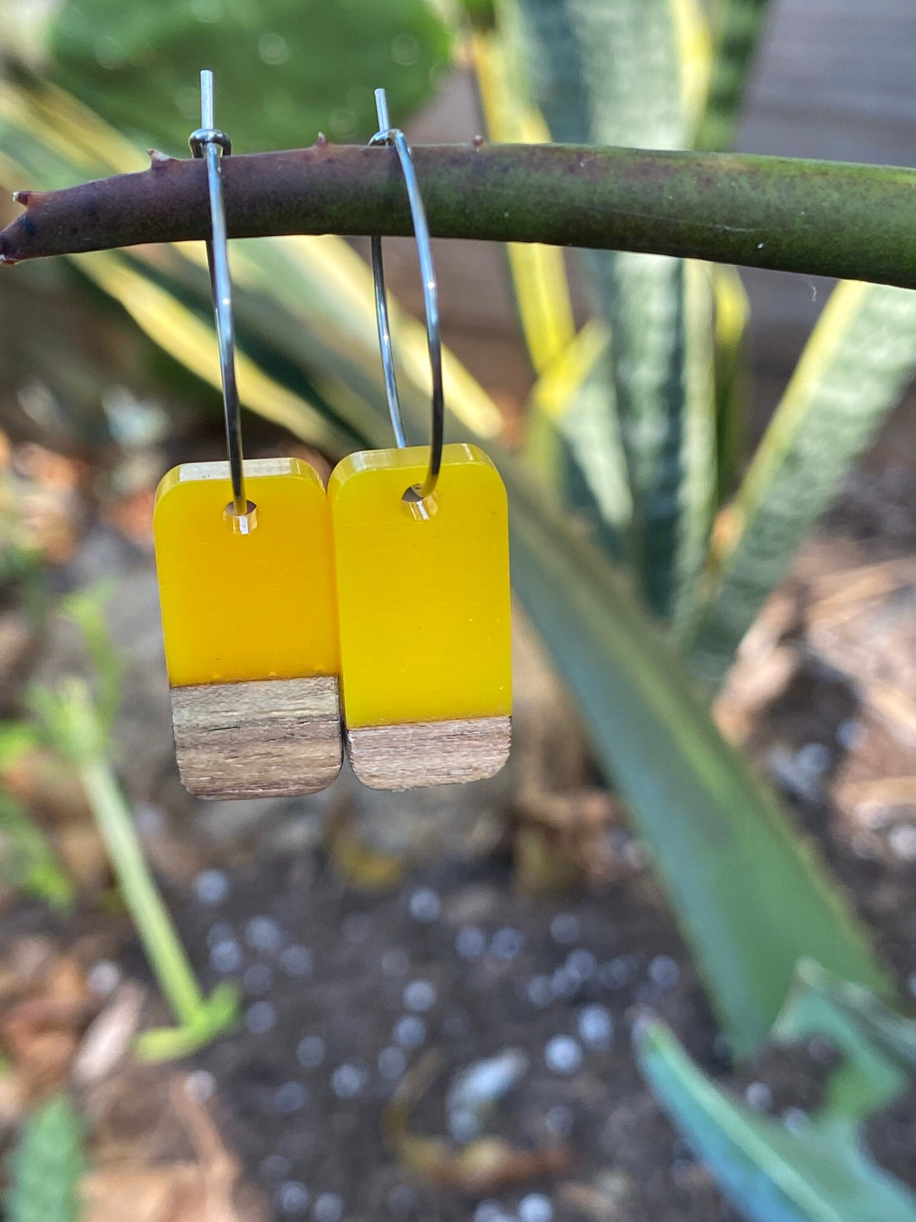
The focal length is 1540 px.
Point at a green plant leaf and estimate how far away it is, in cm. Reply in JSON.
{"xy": [681, 781], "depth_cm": 20.2}
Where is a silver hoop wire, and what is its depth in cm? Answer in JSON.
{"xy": [221, 292], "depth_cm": 10.3}
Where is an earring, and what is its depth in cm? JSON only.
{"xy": [246, 585], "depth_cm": 11.9}
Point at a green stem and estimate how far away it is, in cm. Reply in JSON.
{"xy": [141, 892], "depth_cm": 28.1}
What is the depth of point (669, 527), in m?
0.29
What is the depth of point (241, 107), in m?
0.38
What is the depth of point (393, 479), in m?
0.11
